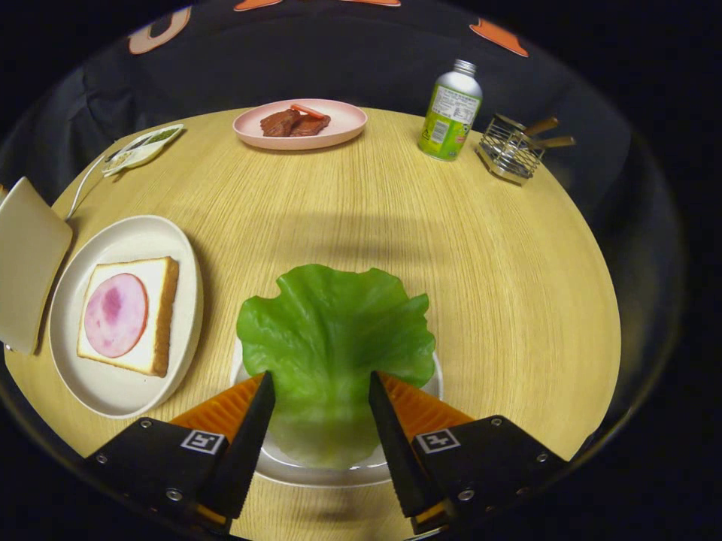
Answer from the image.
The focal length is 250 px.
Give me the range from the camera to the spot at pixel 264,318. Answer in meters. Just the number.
0.135
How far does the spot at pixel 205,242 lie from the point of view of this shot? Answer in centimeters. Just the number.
20.4
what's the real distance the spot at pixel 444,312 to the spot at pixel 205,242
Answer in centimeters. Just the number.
23.0
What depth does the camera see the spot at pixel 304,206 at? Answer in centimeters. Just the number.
23.7
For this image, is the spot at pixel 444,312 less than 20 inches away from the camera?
yes
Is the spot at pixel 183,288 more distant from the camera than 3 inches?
yes
